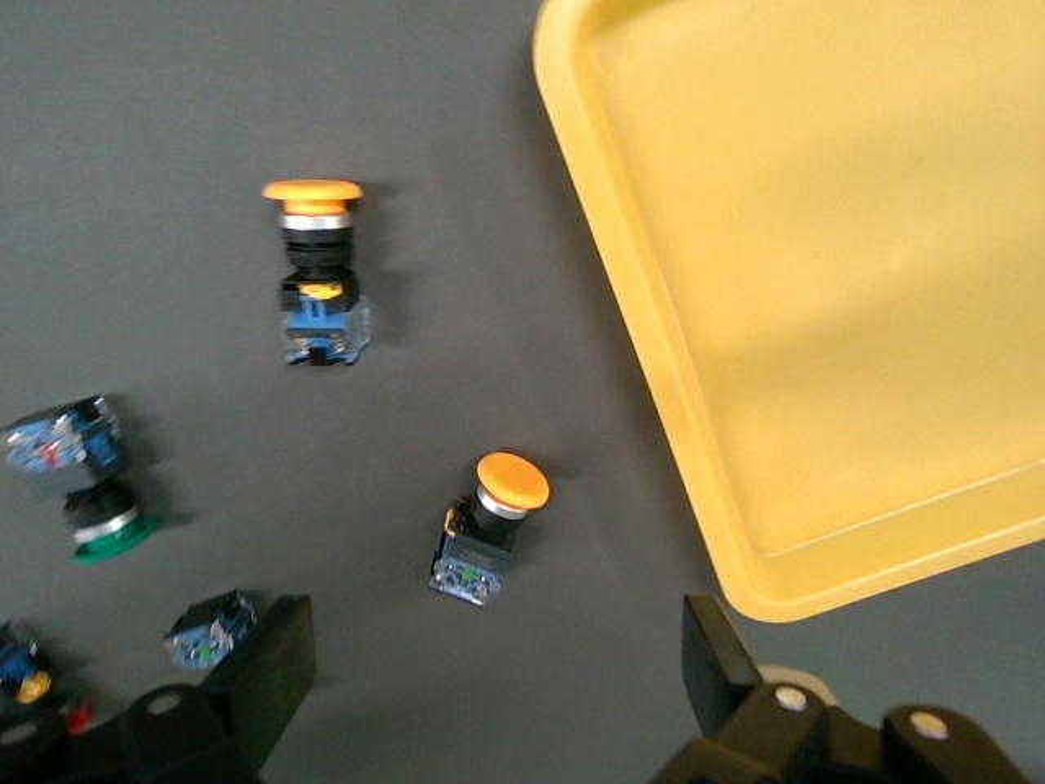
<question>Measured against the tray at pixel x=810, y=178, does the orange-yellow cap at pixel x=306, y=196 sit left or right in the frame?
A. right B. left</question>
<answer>B</answer>
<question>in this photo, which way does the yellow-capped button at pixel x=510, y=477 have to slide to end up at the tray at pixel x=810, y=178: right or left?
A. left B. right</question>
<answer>B</answer>
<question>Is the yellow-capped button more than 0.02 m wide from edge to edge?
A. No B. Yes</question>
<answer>B</answer>
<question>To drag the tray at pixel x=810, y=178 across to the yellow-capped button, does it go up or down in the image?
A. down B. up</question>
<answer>A</answer>
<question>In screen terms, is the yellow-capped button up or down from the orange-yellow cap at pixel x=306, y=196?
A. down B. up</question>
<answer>A</answer>
